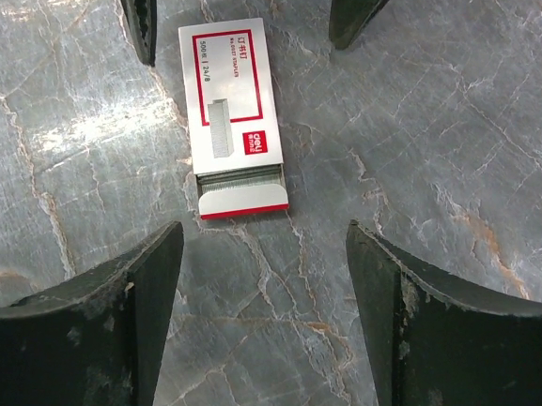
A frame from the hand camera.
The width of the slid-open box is 3.8 centimeters.
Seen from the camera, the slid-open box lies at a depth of 16.1 centimeters.
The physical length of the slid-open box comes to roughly 8.7 centimeters.
